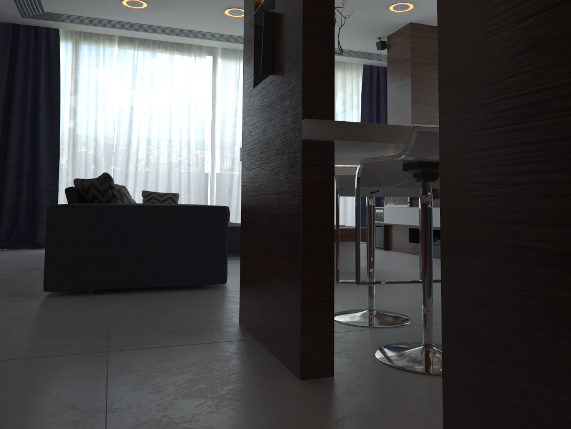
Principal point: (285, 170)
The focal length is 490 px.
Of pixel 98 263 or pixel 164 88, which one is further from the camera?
pixel 164 88

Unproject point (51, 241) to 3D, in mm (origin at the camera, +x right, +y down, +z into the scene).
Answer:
(-1270, 386, 2675)

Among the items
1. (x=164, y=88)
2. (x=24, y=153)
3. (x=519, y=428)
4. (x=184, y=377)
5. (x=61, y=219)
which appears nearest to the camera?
(x=519, y=428)

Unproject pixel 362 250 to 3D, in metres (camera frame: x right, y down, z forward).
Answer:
(0.89, 0.93, 5.72)

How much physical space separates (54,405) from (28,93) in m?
5.21

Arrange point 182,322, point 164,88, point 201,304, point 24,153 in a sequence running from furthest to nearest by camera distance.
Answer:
point 164,88 → point 24,153 → point 201,304 → point 182,322

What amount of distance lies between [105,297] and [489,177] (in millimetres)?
2426

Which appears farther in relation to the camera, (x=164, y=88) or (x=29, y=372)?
(x=164, y=88)

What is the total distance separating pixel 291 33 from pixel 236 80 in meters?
4.96

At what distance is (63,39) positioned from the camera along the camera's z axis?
233 inches

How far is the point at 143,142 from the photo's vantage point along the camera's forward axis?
6149 mm

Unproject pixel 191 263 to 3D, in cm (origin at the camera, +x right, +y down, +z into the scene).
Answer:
(-56, 55, 291)

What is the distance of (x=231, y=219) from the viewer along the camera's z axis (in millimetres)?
6375

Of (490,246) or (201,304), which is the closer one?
(490,246)

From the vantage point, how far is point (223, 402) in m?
1.26

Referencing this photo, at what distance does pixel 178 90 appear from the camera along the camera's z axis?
20.8 ft

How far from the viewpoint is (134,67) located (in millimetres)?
6092

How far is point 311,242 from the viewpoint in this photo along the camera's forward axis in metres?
1.46

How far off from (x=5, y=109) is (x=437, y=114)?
489cm

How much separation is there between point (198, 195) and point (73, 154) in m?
1.55

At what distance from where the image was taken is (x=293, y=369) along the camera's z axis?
148 centimetres

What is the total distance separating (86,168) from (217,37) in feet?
7.28

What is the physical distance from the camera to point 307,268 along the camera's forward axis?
57.3 inches
